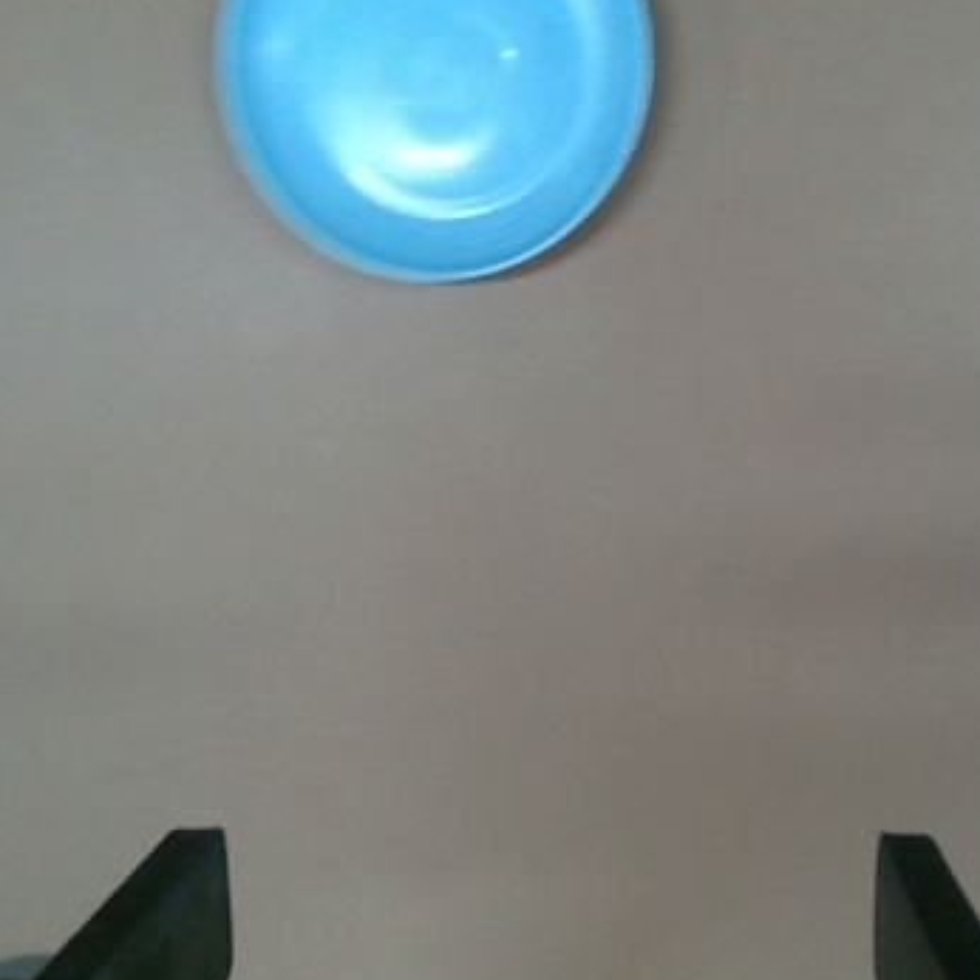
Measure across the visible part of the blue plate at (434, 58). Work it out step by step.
Actual size ≈ 20.5 cm
Edges: (216, 58), (655, 58)
Apparent size = 655 - 216 = 439 px
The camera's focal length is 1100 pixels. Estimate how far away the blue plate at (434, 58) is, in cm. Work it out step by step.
Depth = focal length · actual size / apparent size = 1100 · 20.5 / 439 = 51.4 cm
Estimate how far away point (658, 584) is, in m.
0.566
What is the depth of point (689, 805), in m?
0.584
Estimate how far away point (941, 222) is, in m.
0.532
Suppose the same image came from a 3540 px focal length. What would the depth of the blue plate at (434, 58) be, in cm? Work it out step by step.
Depth = focal length · actual size / apparent size = 3540 · 20.5 / 439 = 165.3 cm
